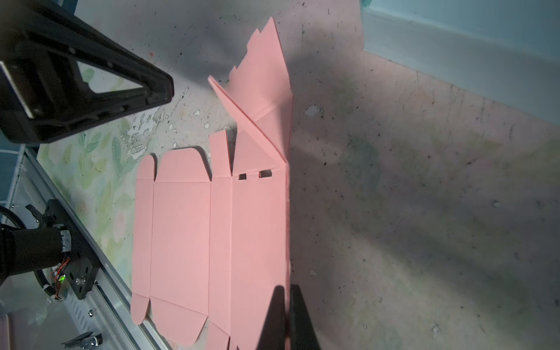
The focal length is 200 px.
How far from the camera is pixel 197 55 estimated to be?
0.249 metres

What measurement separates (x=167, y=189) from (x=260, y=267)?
0.189 metres

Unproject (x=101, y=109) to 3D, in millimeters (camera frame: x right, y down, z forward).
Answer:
(-120, -45, 129)

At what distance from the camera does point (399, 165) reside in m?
0.153

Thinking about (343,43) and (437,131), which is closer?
(437,131)

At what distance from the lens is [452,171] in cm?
14.0

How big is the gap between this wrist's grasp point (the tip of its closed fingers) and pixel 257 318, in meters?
0.055

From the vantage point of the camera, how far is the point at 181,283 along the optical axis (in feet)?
0.775

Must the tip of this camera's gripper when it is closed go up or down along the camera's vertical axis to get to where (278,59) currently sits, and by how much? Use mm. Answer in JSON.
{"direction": "up", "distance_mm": 119}

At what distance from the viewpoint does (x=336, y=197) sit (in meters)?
0.171

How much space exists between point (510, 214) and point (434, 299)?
0.072 m

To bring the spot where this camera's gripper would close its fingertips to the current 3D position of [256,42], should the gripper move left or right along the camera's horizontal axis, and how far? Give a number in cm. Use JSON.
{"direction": "left", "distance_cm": 1.8}

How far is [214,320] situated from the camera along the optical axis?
20.7cm

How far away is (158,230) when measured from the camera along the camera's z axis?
25.9 centimetres

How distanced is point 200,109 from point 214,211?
0.119 metres

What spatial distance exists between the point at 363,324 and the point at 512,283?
100 mm

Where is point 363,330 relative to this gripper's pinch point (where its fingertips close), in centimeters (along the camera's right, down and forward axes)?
(6.3, 6.0, 6.3)

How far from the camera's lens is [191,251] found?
231 millimetres

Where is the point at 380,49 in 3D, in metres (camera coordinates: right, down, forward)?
(0.075, -0.098, 0.155)

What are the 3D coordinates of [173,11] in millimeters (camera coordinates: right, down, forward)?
(-154, -221, 272)

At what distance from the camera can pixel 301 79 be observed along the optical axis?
0.623 feet

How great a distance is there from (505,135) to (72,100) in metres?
0.293

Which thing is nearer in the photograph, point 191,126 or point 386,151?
point 386,151

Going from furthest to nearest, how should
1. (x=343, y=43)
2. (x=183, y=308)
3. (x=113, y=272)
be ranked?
(x=113, y=272), (x=183, y=308), (x=343, y=43)

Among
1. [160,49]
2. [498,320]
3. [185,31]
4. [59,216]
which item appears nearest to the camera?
[498,320]

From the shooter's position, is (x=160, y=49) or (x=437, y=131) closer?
(x=437, y=131)

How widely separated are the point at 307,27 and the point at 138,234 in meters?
0.321
